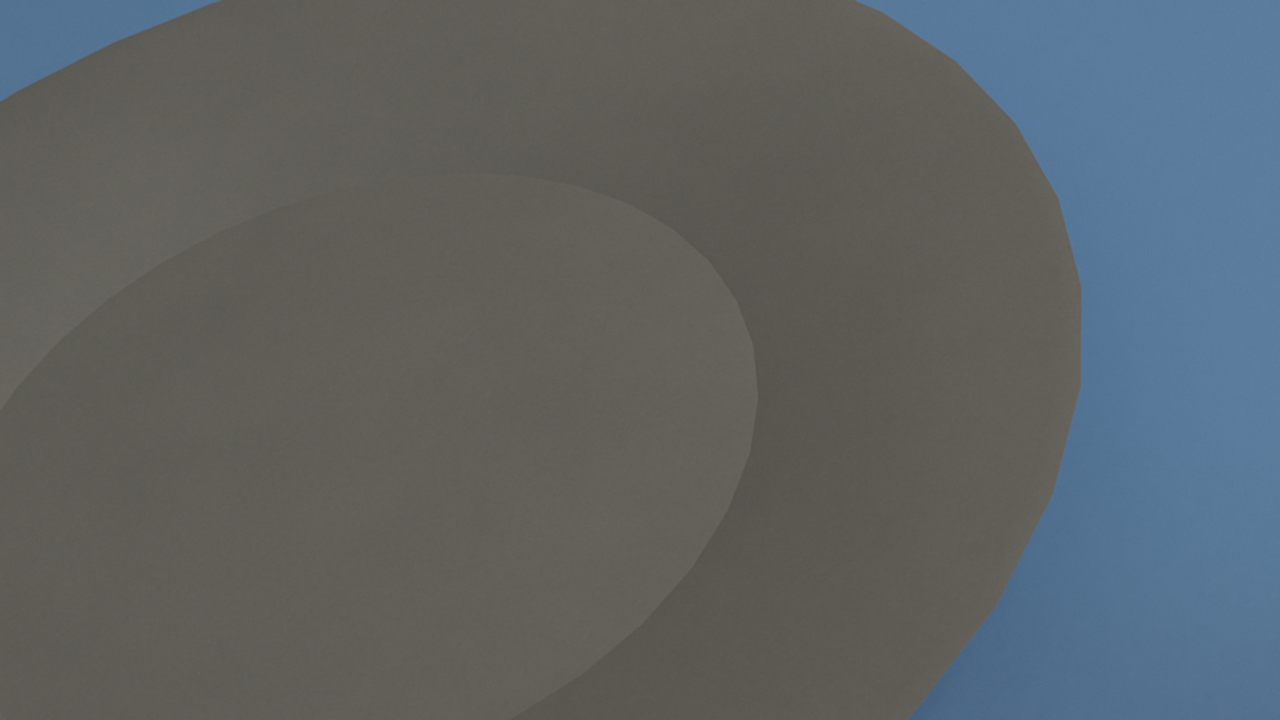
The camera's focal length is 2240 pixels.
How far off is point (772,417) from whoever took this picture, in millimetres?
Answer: 298 mm
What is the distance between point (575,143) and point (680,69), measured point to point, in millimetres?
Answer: 20 mm
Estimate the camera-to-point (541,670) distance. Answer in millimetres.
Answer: 277 mm
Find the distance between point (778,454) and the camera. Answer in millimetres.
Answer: 292 mm
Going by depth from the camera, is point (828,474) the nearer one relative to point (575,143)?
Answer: yes
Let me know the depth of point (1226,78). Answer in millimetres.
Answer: 337 mm
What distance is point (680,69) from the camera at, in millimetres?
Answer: 348 mm
